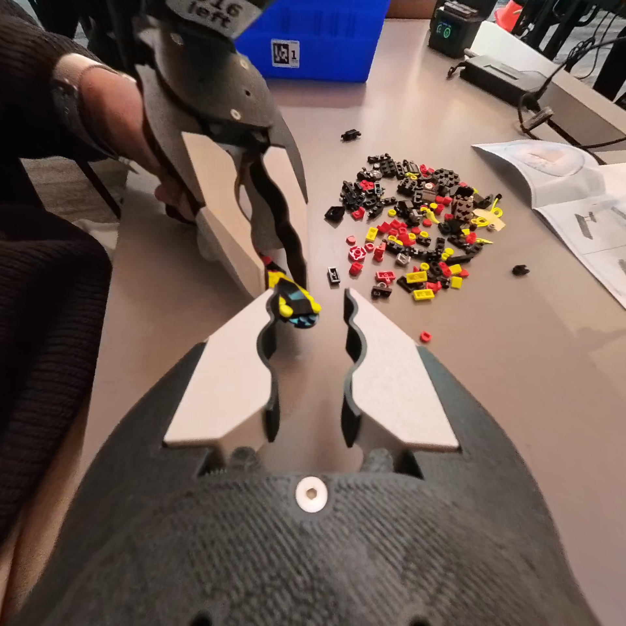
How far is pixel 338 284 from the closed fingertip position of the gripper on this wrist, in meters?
0.081

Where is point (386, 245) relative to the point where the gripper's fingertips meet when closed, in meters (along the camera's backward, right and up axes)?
(-0.098, 0.070, 0.050)

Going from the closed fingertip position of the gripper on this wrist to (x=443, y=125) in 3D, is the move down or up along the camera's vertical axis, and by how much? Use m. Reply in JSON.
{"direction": "up", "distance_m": 0.255}

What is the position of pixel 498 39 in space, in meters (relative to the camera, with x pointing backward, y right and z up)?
(-0.574, 0.405, 0.598)

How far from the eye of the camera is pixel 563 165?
307 millimetres

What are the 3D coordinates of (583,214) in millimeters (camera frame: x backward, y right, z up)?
(-290, 299, 109)

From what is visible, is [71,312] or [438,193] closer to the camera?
[71,312]

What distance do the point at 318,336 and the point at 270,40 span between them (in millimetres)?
438

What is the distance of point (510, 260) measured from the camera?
25.7 centimetres

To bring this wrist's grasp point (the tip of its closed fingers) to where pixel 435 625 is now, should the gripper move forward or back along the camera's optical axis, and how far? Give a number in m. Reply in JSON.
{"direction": "back", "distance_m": 0.116}

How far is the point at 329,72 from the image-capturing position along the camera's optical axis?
1.336 ft

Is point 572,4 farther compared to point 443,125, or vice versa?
point 572,4

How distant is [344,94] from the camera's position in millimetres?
401

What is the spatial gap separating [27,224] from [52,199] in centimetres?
143.1

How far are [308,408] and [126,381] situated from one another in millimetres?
125

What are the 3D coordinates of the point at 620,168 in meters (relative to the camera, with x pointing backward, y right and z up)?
(-0.346, 0.405, 0.191)

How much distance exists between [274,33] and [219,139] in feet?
1.114

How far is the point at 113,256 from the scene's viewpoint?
237mm

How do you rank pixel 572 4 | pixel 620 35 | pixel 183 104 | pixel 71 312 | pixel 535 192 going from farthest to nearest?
pixel 572 4
pixel 620 35
pixel 535 192
pixel 71 312
pixel 183 104

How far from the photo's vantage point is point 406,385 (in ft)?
0.253

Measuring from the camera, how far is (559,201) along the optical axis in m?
0.302

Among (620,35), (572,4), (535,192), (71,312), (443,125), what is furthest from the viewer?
(572,4)

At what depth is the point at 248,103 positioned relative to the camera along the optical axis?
163 mm

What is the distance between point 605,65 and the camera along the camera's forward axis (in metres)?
1.455

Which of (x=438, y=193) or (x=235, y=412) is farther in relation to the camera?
(x=438, y=193)

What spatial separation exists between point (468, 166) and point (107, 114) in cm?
37.5

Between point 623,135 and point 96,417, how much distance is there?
2.408 feet
